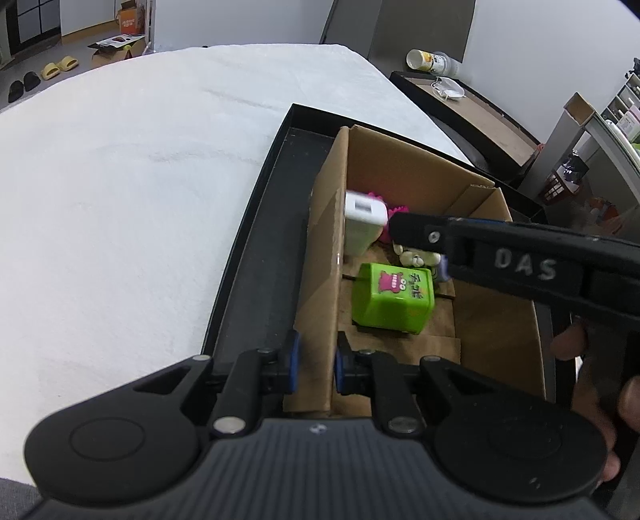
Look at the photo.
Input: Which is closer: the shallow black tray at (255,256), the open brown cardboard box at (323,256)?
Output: The open brown cardboard box.
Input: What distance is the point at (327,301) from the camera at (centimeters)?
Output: 13.6 centimetres.
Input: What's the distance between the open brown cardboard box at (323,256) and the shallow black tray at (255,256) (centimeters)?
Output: 10.0 centimetres.
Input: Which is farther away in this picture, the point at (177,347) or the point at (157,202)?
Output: The point at (157,202).
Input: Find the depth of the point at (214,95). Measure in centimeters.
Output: 35.1 centimetres.
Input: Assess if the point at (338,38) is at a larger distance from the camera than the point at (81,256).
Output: Yes.
